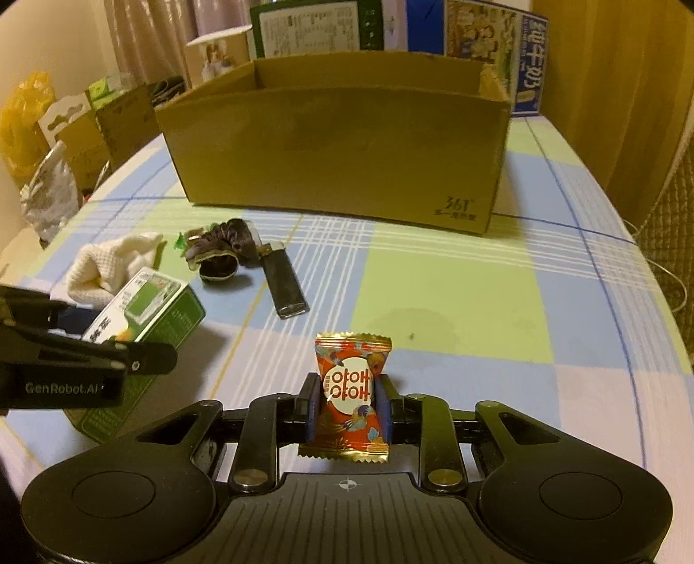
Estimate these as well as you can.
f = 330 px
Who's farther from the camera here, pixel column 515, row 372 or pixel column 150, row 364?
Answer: Pixel column 515, row 372
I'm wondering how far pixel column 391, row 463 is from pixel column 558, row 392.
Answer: Around 4.9 in
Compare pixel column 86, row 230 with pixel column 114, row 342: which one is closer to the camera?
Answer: Pixel column 114, row 342
